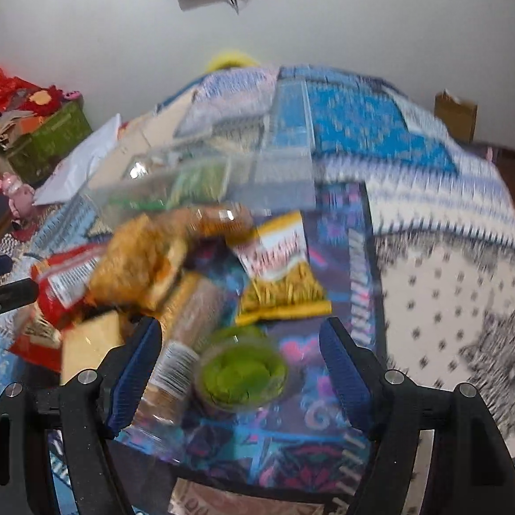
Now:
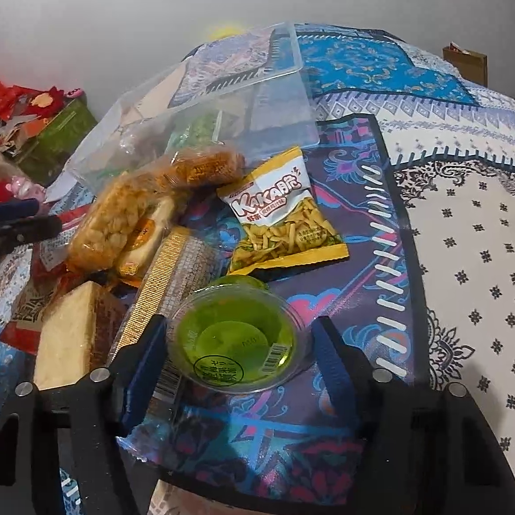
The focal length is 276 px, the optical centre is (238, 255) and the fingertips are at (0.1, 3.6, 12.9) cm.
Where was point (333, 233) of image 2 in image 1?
[321, 292]
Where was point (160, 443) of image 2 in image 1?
[177, 447]
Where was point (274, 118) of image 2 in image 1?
[276, 173]
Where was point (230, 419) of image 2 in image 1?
[237, 429]
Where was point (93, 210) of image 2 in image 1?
[115, 248]
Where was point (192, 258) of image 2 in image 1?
[205, 300]
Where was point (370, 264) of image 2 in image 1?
[348, 318]
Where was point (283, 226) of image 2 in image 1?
[283, 284]
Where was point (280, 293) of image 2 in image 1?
[277, 337]
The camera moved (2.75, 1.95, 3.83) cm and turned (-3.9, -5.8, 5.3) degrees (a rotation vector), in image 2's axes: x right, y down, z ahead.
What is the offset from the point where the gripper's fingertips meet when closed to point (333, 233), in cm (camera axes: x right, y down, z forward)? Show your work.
Same point in image 1: (321, 292)
Lens distortion: too large to triangulate
Depth ≈ 14.4 cm
Right of the camera ≈ 5.2 cm
Down from the camera ≈ -1.2 cm
Offset = (right, down, depth) - fingertips = (5.2, -1.2, 14.4) - (0.1, 3.6, 12.9) = (5.1, -4.8, 1.5) cm
Between the fingers? no
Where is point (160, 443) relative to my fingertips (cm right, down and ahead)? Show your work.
Same point in image 1: (177, 447)
Lens distortion: too large to triangulate
Depth ≈ 11.1 cm
Right of the camera ≈ -3.9 cm
Down from the camera ≈ 9.5 cm
Offset = (right, down, depth) - fingertips = (-3.9, 9.5, 11.1) - (0.1, 3.6, 12.9) = (-4.0, 5.9, -1.8) cm
Between the fingers? no
